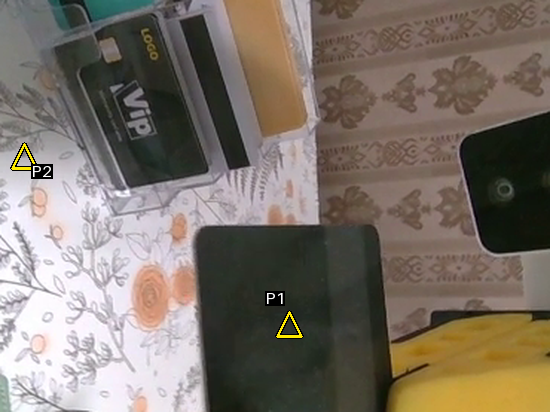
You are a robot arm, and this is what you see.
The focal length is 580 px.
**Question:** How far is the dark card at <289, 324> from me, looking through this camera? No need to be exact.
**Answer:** 10 centimetres

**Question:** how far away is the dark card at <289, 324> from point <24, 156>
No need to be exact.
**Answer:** 21 centimetres

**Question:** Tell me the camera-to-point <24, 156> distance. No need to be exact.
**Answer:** 26 centimetres

